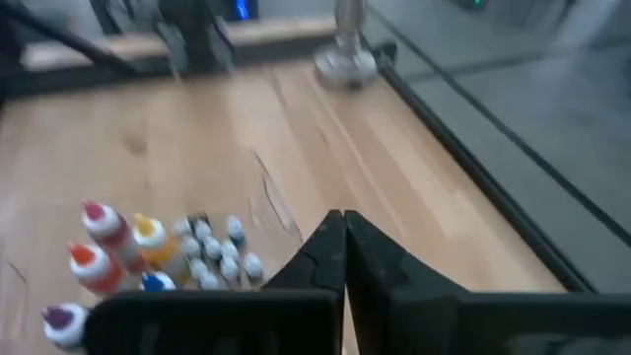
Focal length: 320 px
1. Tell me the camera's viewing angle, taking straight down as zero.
41 deg
